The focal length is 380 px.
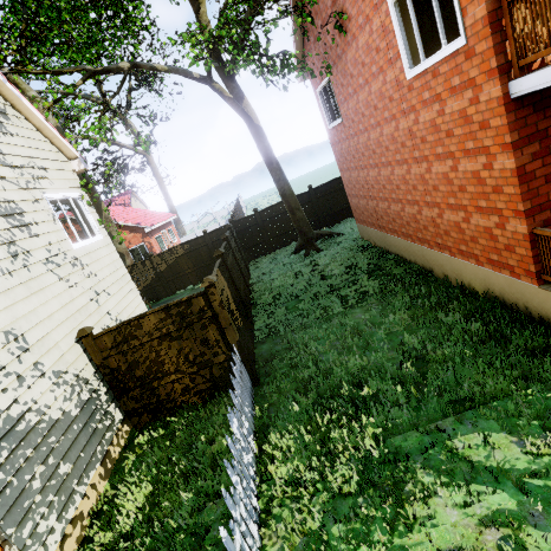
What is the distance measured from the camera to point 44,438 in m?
5.62

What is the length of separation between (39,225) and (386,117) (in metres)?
8.19

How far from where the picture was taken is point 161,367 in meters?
7.80

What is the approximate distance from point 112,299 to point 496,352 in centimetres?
874

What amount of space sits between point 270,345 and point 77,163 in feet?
25.1

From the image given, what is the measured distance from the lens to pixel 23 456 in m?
5.07

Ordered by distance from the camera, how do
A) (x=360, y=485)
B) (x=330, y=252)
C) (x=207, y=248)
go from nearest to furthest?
(x=360, y=485), (x=330, y=252), (x=207, y=248)

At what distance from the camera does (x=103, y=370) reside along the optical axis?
7.62 m

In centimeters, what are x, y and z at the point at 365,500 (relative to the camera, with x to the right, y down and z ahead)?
(108, 273, 445)

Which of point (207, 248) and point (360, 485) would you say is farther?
point (207, 248)

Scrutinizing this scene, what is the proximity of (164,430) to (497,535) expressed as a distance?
5.91 meters

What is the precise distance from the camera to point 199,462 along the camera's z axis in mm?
6136

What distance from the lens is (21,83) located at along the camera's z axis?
20100 millimetres

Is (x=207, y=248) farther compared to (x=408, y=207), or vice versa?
(x=207, y=248)

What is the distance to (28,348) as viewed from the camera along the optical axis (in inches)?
241

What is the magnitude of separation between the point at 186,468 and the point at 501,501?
14.4 feet

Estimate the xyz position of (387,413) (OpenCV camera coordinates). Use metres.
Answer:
(1.68, 2.11, 5.72)

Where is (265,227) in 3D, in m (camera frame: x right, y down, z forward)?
(-0.59, -2.47, 20.31)

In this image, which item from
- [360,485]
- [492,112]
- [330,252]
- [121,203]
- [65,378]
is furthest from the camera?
[121,203]

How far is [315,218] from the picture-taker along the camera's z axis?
66.9ft

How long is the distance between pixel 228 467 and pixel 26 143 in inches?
348

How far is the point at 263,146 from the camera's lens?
15.8 metres

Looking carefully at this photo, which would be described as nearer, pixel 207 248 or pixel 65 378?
pixel 65 378
